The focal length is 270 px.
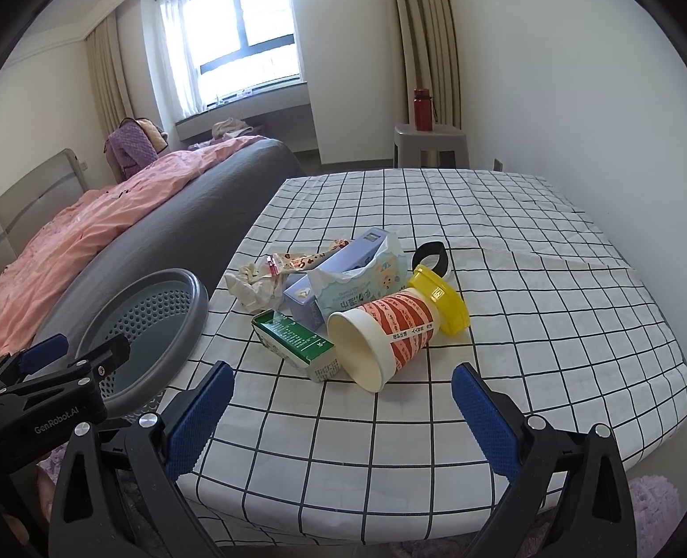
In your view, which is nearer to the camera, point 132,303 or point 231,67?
point 132,303

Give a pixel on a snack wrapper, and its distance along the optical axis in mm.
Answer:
[299, 259], 326 mm

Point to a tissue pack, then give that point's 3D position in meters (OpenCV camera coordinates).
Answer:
(365, 279), at (0.021, 0.001, 0.256)

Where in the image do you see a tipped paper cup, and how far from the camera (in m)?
[383,337], 0.193 m

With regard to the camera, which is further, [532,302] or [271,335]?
[532,302]

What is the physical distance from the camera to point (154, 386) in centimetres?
22.3

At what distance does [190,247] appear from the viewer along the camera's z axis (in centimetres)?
61.6

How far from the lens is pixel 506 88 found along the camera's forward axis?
0.800 metres

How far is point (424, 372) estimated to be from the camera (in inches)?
8.99

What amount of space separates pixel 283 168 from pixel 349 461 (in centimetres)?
118.6

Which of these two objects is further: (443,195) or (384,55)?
(384,55)

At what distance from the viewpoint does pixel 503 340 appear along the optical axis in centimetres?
23.8

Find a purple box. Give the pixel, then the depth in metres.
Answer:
(339, 262), 0.301 metres

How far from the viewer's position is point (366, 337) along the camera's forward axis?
0.186 metres

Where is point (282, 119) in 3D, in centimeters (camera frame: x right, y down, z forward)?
(-56.1, -146.8, 215.6)

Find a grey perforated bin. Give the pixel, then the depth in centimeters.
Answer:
[157,319], 42.4 centimeters

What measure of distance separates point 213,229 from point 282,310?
0.526 m

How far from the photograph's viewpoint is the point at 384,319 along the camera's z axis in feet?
0.667

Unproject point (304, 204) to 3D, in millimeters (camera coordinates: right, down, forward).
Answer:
(-78, -150, 530)

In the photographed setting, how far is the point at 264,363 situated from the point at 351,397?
9.7 cm

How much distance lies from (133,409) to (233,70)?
3097 millimetres

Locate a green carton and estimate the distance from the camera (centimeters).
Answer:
[294,346], 21.5 centimeters

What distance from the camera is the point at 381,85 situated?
61.43 inches
